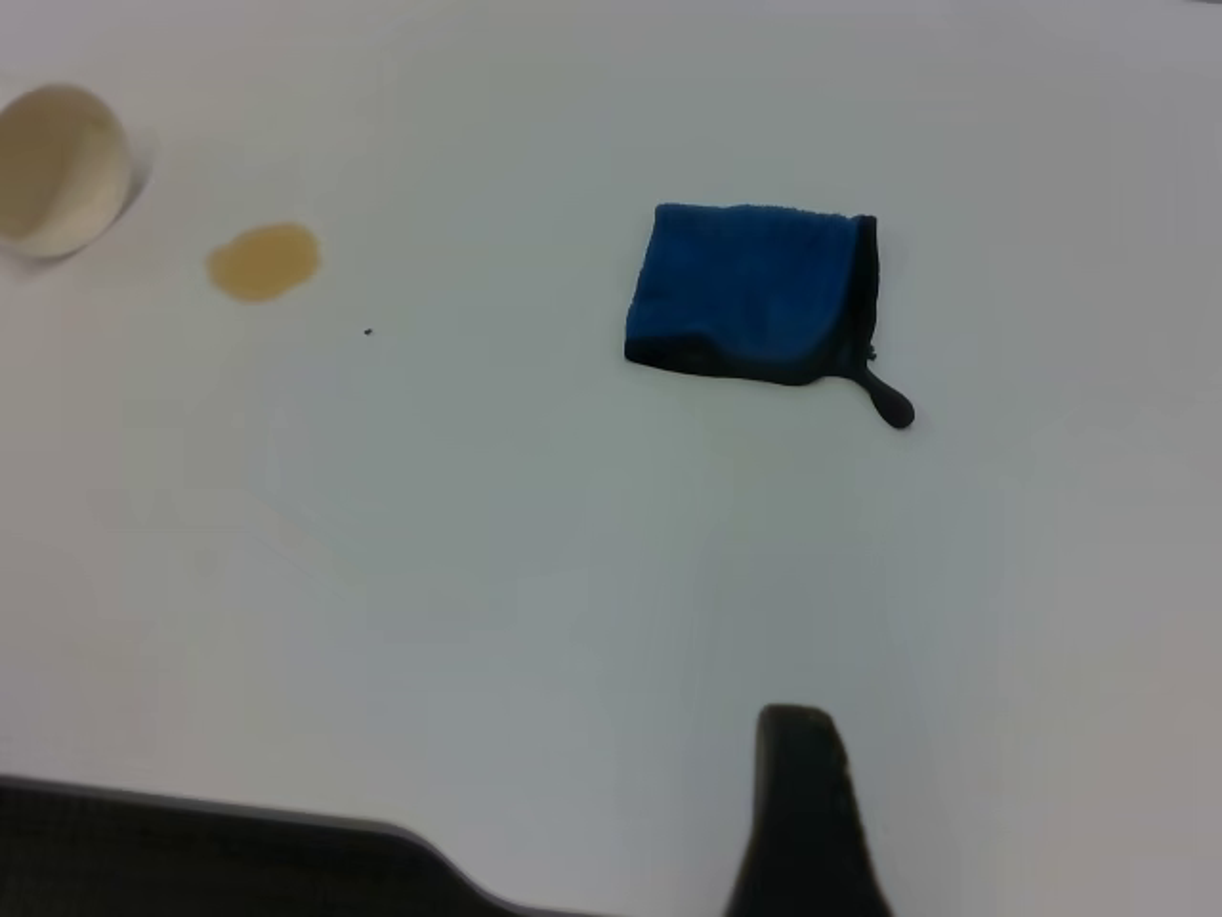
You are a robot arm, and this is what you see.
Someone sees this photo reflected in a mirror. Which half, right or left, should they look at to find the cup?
right
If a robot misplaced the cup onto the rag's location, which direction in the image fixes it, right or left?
left
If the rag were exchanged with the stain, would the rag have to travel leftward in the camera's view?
yes
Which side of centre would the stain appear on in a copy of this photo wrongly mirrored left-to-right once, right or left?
right
